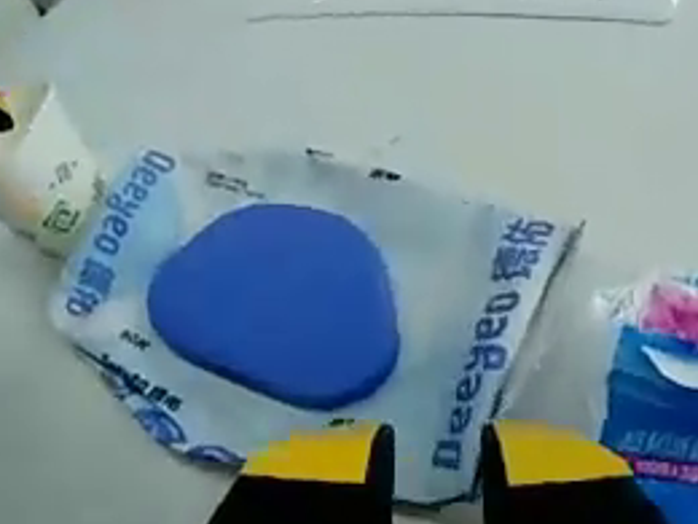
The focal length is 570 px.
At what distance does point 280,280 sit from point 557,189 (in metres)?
0.120

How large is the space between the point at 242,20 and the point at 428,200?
0.267 meters

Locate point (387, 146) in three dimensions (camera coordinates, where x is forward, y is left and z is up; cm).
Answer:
(27.1, -1.9, 5.6)

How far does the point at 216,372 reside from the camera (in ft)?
0.738

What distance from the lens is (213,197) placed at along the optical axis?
0.282 m

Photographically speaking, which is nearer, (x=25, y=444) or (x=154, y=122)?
(x=25, y=444)

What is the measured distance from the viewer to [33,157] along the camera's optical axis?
0.241 meters

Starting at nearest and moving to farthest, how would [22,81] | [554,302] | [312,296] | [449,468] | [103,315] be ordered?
1. [449,468]
2. [554,302]
3. [312,296]
4. [103,315]
5. [22,81]

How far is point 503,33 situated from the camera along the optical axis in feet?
0.963

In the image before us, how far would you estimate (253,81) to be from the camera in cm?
35.0

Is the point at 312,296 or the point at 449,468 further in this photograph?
the point at 312,296

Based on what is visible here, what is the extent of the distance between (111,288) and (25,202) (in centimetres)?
6.2

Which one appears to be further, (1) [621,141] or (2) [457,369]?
(1) [621,141]

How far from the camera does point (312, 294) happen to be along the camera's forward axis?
0.734ft

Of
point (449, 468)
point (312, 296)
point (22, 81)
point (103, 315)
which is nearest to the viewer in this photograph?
point (449, 468)

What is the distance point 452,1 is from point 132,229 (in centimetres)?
23.7

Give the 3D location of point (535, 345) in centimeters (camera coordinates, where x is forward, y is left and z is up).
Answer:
(18.9, -6.4, -3.0)

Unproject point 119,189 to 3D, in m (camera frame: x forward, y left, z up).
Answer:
(0.275, 0.119, 0.034)

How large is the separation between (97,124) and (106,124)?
0.011 metres

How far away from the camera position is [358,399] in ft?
0.646

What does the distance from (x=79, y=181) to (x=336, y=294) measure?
0.489 feet

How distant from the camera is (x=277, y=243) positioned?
0.798 ft

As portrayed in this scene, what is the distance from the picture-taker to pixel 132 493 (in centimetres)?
21.1
